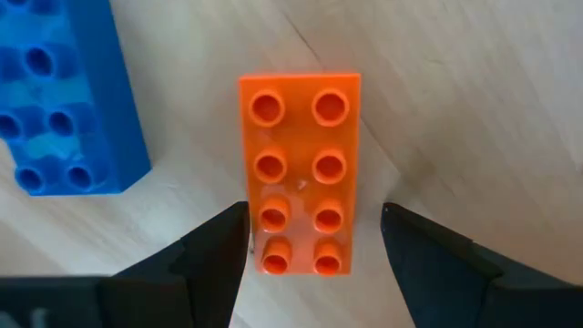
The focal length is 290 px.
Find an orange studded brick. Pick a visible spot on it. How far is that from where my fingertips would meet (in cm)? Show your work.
Where the fingertips would meet: at (318, 212), depth ~ 10.9 cm
Orange studded brick: at (298, 173), depth ~ 8.8 cm
Forward = object depth - fingertip depth = 8.8 - 10.9 = -2.1 cm
Right of the fingertips ~ -0.8 cm
Down from the fingertips ~ -1.5 cm
Distance = sqrt(forward**2 + right**2 + down**2) = sqrt((-2.1)**2 + (-0.8)**2 + (-1.5)**2) = 2.7 cm
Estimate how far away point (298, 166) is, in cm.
8.8
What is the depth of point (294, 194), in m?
0.091
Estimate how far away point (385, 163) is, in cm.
9.8
